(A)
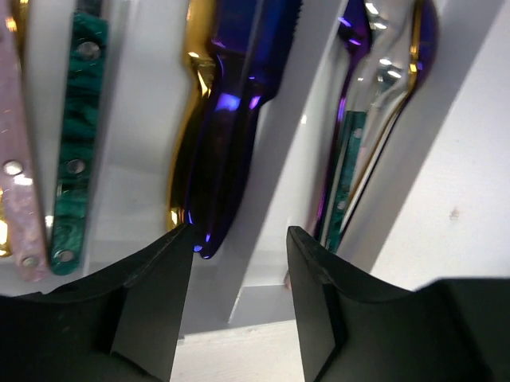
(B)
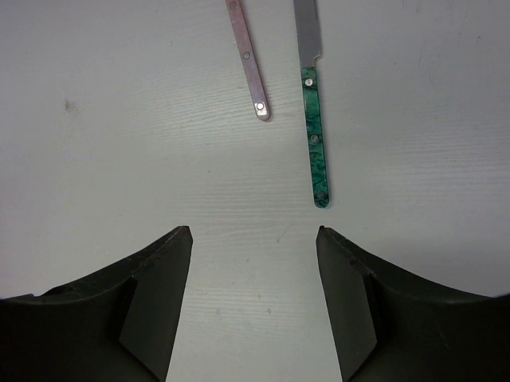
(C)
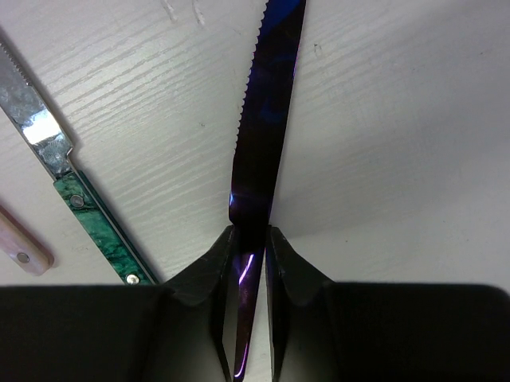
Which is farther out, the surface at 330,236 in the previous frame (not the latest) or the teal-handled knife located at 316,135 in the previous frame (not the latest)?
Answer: Looks like the teal-handled knife located at 316,135 in the previous frame (not the latest).
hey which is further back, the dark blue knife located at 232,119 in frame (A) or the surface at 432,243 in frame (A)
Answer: The surface at 432,243 in frame (A) is more distant.
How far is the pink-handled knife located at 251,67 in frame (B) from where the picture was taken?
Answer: The pink-handled knife located at 251,67 in frame (B) sits about 10.6 inches away.
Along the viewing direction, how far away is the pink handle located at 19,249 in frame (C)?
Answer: It's about 5.9 inches away.
